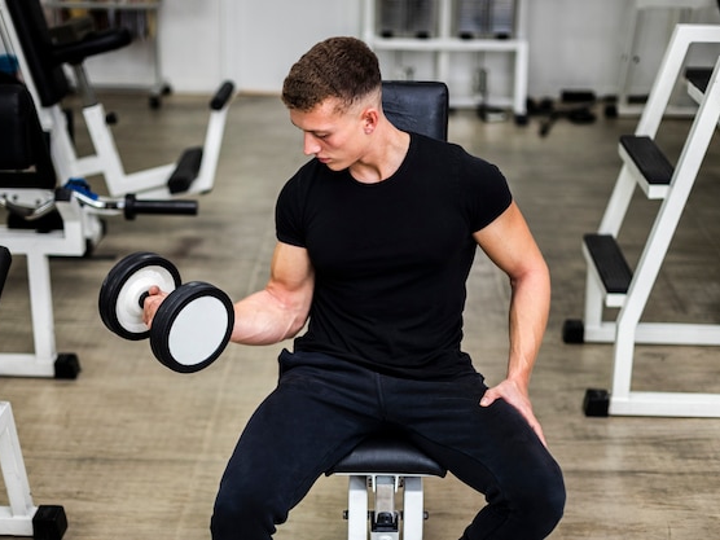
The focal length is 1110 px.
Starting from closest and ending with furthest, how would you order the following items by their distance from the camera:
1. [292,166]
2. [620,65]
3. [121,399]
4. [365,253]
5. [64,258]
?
[365,253], [121,399], [64,258], [292,166], [620,65]

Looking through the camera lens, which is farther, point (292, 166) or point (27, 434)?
point (292, 166)

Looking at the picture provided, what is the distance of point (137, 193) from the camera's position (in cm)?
374

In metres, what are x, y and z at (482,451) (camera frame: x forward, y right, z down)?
(1.70, 0.19, 0.28)

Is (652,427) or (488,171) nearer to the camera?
(488,171)

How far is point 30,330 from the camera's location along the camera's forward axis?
310 cm

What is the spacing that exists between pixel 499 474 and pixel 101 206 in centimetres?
141

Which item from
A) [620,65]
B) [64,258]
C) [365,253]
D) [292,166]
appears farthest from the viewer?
[620,65]

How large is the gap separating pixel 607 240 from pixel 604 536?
946 millimetres

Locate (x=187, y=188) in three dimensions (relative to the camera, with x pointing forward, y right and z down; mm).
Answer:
(3572, -559, -264)

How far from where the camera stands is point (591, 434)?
2.59 metres

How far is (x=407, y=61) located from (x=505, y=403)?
4.05 meters

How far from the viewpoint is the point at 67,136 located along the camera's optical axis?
3571mm

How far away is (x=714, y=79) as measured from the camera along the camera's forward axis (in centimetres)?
240

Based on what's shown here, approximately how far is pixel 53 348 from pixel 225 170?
178cm

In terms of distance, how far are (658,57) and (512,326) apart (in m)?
3.95

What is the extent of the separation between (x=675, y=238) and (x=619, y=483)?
1.54 metres

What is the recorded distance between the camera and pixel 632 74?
5.39 m

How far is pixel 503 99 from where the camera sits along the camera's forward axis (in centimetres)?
545

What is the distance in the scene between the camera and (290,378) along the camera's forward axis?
6.05 ft

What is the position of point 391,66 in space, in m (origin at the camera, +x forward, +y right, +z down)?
(5.60, 0.16, -1.03)

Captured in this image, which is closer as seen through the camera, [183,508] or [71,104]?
[183,508]

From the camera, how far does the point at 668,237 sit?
251 centimetres
